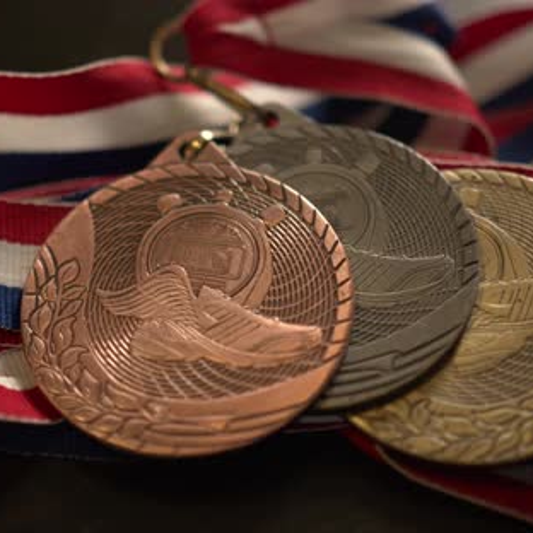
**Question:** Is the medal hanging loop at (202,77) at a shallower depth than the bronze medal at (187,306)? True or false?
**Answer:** False.

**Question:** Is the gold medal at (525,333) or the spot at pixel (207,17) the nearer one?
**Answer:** The gold medal at (525,333).

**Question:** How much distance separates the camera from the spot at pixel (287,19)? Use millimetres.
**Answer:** About 307 millimetres.

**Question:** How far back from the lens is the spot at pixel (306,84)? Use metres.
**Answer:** About 0.299 metres.

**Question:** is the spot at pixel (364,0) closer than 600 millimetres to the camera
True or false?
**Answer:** True.

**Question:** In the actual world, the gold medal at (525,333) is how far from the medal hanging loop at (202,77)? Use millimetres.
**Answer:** About 89 millimetres.

